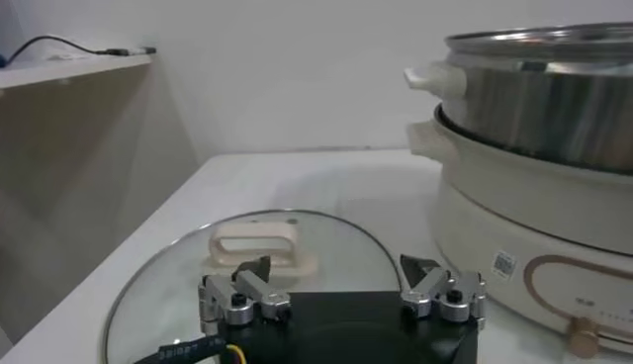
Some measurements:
Comparing the spot at x=255, y=212 with the spot at x=213, y=23, the object at greater depth is the spot at x=213, y=23.
Between the spot at x=522, y=212 and the spot at x=108, y=211, the one closer to the camera is the spot at x=522, y=212.
Measured in 3D, the distance from the spot at x=79, y=135 to the spot at x=522, y=212 is 858 mm.
The distance between the lens and the spot at x=443, y=255 is 359 mm.
Taking depth into account, the spot at x=562, y=170 and the spot at x=213, y=23 are 608 mm apart.
